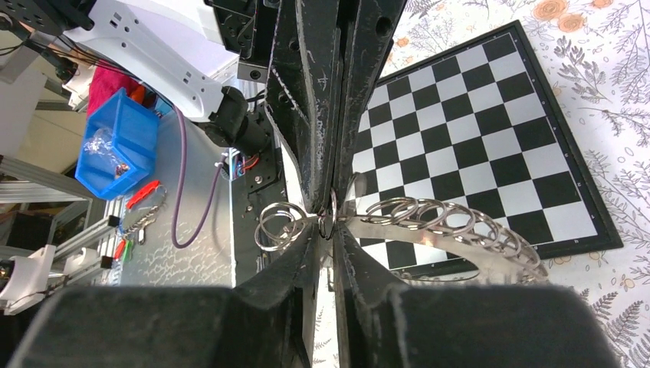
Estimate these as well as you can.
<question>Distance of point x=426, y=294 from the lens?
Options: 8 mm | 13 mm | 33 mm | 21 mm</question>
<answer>33 mm</answer>
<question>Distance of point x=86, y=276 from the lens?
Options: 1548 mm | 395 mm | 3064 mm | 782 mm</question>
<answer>782 mm</answer>
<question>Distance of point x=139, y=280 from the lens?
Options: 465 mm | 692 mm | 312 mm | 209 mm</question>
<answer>692 mm</answer>
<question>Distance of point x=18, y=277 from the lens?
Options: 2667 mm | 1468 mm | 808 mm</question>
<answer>808 mm</answer>
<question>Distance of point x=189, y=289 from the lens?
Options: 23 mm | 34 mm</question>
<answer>34 mm</answer>
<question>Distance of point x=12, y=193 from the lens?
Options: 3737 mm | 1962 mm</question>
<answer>1962 mm</answer>
